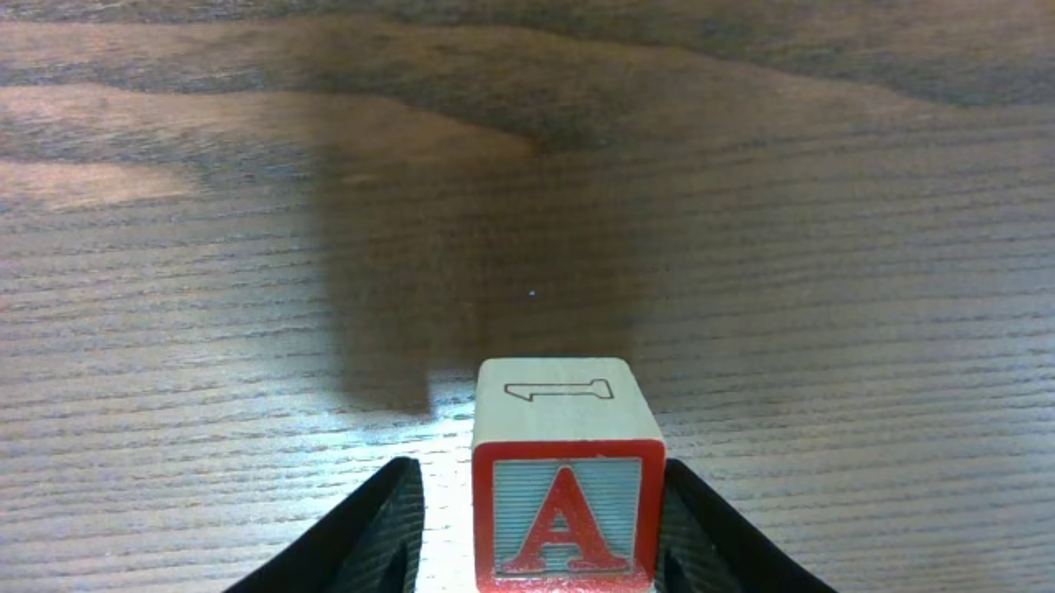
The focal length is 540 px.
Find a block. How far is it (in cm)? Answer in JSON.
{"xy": [569, 450], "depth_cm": 8.0}
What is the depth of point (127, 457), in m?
0.111
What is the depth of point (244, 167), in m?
0.095
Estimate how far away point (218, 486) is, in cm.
11.4
